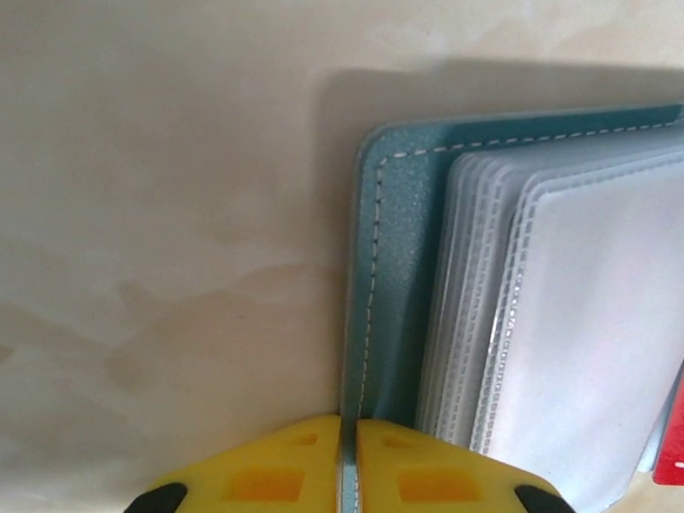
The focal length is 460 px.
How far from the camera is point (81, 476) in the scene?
0.076 metres

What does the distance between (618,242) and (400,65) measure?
0.043m

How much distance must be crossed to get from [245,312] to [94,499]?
0.044 meters

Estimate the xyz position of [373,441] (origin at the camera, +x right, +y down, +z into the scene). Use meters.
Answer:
(0.005, 0.031, 0.077)

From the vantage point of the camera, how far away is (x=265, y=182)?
6.3cm

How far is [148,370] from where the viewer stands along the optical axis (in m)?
0.070

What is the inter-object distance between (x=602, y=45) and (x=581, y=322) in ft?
0.143

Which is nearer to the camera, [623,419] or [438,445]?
[438,445]

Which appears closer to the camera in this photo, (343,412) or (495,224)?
(495,224)

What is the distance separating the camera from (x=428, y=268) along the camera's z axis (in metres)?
0.073

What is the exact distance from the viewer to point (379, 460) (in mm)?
70

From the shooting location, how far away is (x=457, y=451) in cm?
7.2

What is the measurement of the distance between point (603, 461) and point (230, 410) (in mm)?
90

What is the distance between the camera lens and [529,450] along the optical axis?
3.40 inches

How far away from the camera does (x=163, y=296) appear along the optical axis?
2.59 inches

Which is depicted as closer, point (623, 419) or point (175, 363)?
point (175, 363)

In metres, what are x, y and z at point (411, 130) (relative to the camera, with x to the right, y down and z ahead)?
(0.010, -0.017, 0.063)

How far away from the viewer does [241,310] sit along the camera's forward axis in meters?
0.071

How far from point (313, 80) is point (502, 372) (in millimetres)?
51

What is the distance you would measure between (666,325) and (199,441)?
0.093m

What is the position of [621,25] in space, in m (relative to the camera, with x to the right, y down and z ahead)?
(0.042, -0.035, 0.070)
